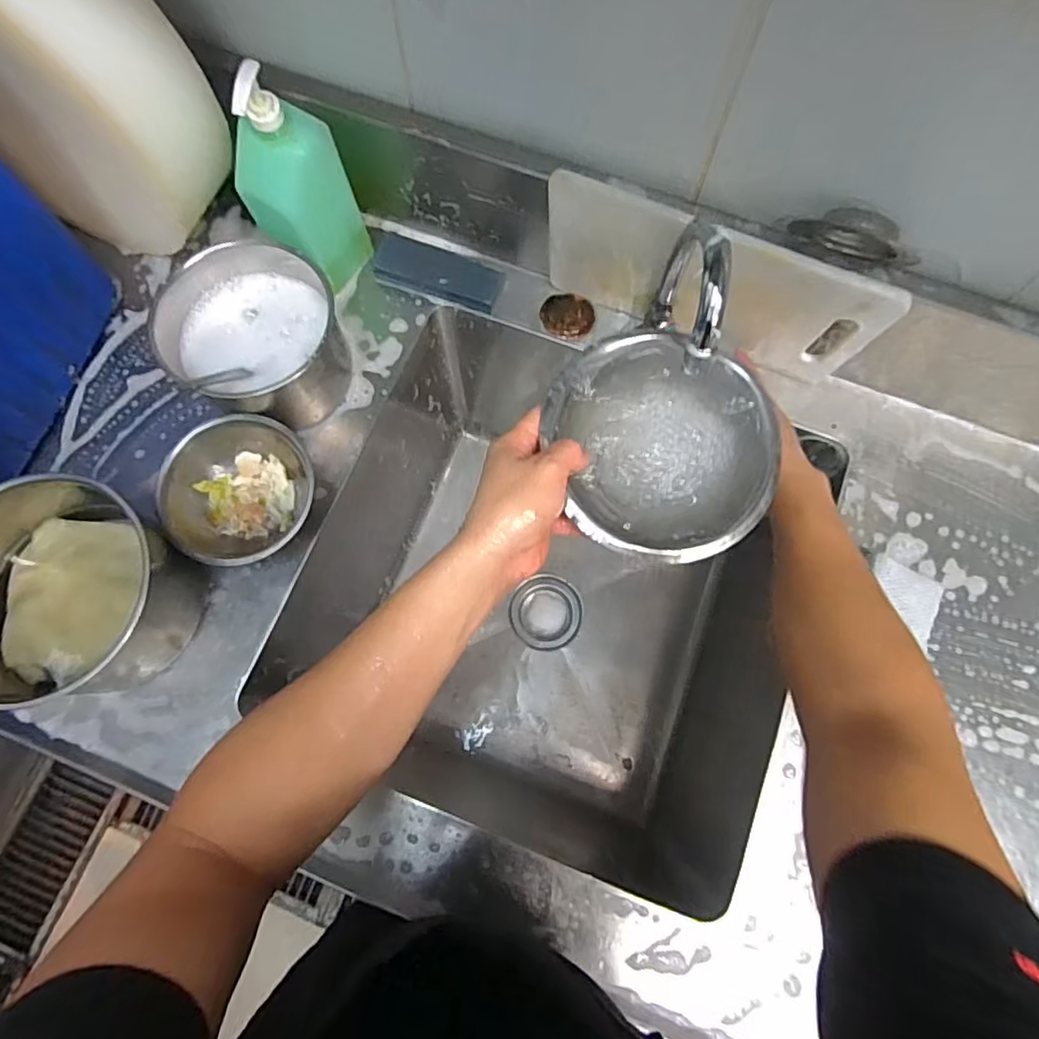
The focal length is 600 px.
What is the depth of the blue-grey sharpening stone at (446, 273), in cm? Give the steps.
Edges: (374, 252), (501, 293)
Real size ≈ 15.7 cm
Size in the image = √((501 - 374)² + (293 - 252)²) = 133 px
Depth = focal length · real size / size in the image = 600 · 15.7 / 133 = 70.8 cm
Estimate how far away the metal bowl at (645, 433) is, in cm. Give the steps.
Edges: (541, 441), (780, 441)
Real size ≈ 17.1 cm
Size in the image = 780 - 541 = 239 px
Depth = focal length · real size / size in the image = 600 · 17.1 / 239 = 42.9 cm
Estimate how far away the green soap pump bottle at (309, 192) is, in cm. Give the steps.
Edges: (248, 59), (336, 296)
Real size ≈ 26.3 cm
Size in the image = √((336 - 248)² + (296 - 59)²) = 253 px
Depth = focal length · real size / size in the image = 600 · 26.3 / 253 = 62.4 cm
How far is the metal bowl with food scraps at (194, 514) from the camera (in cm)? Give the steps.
Edges: (156, 490), (314, 490)
Real size ≈ 16.2 cm
Size in the image = 314 - 156 = 158 px
Depth = focal length · real size / size in the image = 600 · 16.2 / 158 = 61.5 cm
